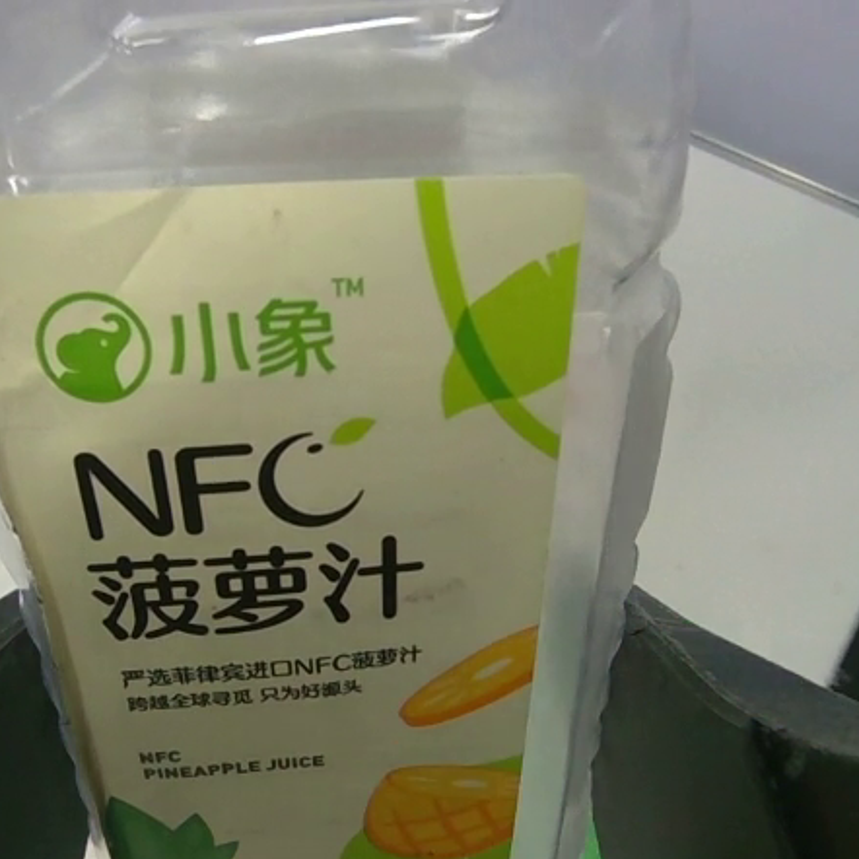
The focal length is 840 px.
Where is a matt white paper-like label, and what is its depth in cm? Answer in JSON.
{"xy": [265, 356], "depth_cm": 7.3}
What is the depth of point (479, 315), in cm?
7.3
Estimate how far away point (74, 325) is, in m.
0.070
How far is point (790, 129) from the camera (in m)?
0.717
